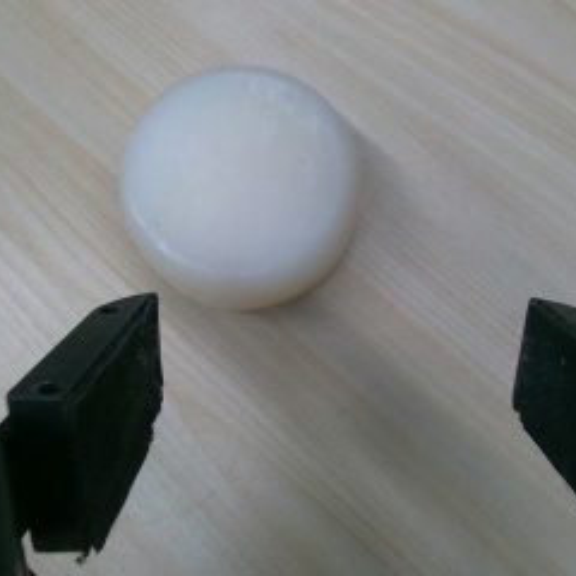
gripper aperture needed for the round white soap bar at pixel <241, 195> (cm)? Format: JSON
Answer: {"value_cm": 6.0}
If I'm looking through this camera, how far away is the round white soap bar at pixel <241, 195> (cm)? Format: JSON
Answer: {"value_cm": 13.3}
